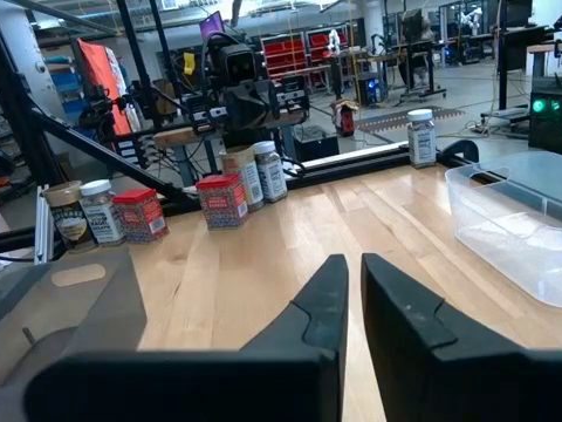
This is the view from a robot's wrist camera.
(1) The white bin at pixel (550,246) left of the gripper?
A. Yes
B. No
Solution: B.
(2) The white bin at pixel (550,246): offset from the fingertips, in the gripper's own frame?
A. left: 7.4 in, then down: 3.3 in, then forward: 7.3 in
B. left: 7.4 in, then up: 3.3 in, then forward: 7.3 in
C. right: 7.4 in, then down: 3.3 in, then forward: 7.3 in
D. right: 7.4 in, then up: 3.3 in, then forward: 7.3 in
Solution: C.
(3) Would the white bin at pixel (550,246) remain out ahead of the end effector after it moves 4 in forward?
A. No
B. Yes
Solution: B.
